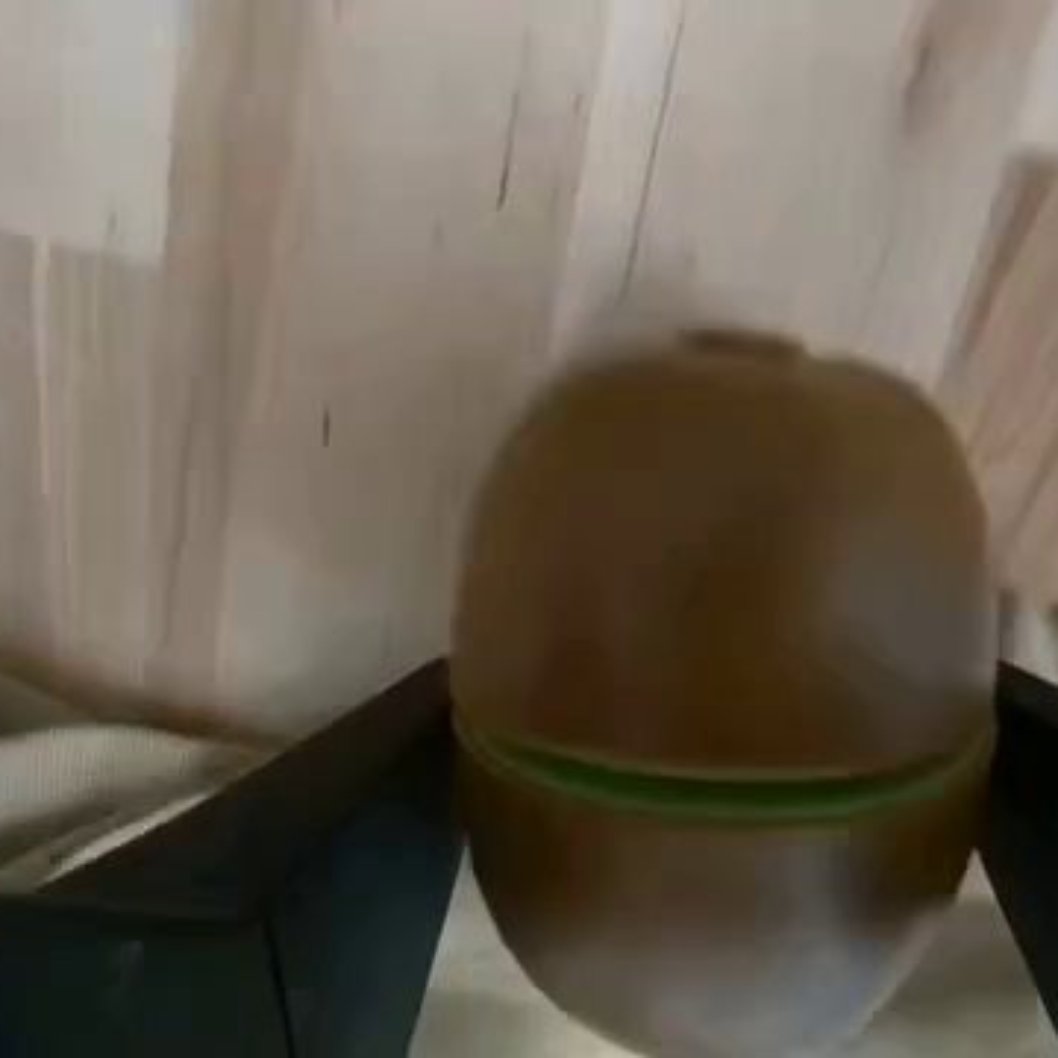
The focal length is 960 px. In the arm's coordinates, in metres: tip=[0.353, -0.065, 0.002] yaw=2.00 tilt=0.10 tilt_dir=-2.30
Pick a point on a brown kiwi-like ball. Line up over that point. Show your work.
Brown kiwi-like ball: pixel (721, 589)
Spot straight below the gripper: (726, 691)
Gap right in the picture ≈ -0.003 m
Gap up in the picture ≈ 0.023 m
Picture right, in the arm's axes = (cos(yaw), sin(yaw)) = (cos(2.00), sin(2.00)) = (-0.416, 0.909)
Picture up, in the arm's axes = (-sin(yaw), cos(yaw)) = (-0.909, -0.416)
Move = gap right × picture right + gap up × picture up = -0.003 × (-0.416, 0.909) + 0.023 × (-0.909, -0.416) = (-0.020, -0.012) m
New position = tip + move = (0.353, -0.065) + (-0.020, -0.012) = (0.333, -0.077) m
Distance to move = √((-0.020)² + (-0.012)²) = 0.023 m
Lined up before moving (within 0.02 m)? 0.023 ≥ 0.02, so no
